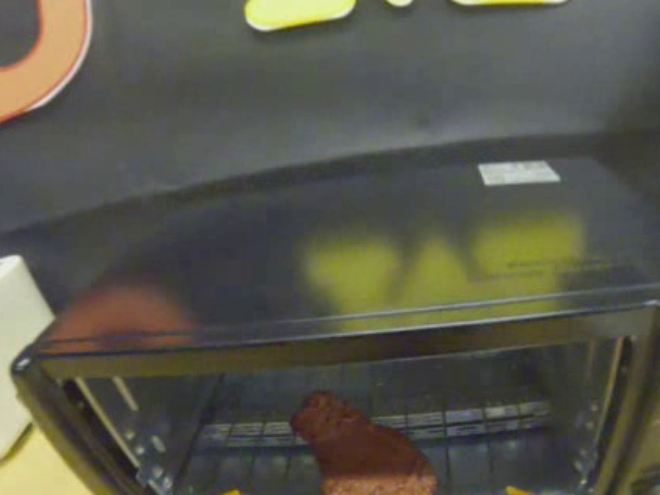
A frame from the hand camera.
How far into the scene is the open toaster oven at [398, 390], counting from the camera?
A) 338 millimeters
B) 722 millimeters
A
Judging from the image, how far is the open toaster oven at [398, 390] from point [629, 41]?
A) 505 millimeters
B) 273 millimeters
A
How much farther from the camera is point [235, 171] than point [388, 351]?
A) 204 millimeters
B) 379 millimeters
B
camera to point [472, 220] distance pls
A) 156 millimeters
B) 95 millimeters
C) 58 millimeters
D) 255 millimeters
D
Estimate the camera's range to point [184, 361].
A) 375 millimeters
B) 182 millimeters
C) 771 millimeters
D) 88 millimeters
B
